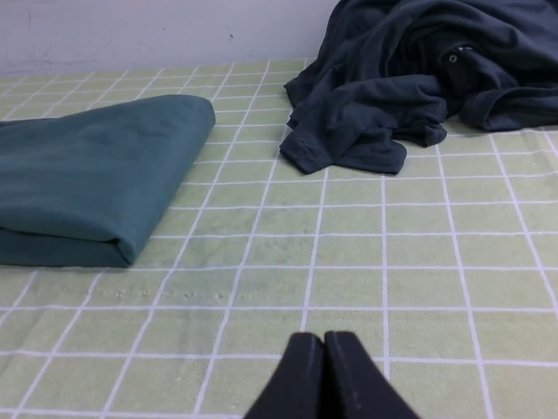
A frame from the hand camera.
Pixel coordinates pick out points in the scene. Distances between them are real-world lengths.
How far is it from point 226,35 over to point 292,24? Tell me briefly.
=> Straight-line distance, point 226,35 to point 292,24: 8.7 cm.
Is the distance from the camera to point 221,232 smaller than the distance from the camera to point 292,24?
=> Yep.
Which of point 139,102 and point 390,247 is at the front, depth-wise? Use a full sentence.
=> In the depth comparison of point 139,102 and point 390,247, the closer one is point 390,247.
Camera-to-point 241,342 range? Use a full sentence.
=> Point 241,342 has a depth from the camera of 32.0 cm.
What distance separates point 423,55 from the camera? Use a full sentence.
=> In camera coordinates, point 423,55 has a depth of 52.7 cm.
